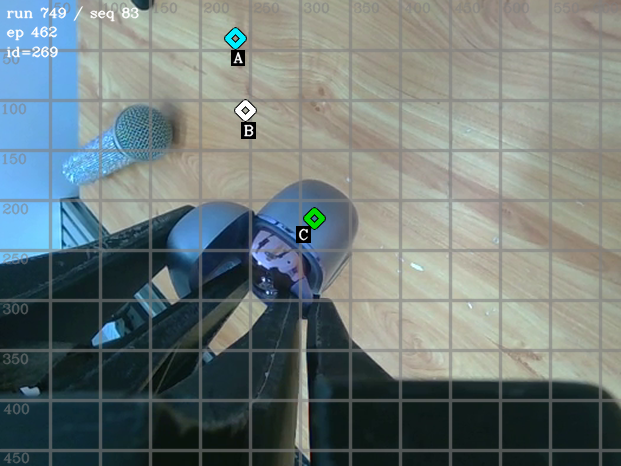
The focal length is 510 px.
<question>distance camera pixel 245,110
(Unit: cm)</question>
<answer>It's roughly 38.7 centimetres from the lens.</answer>
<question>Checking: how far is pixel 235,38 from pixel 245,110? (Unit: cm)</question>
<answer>About 5.2 centimetres apart.</answer>
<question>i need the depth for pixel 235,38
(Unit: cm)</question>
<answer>Maybe 37.9 centimetres.</answer>
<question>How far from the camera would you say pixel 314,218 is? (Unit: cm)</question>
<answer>It's roughly 13.9 centimetres from the lens.</answer>
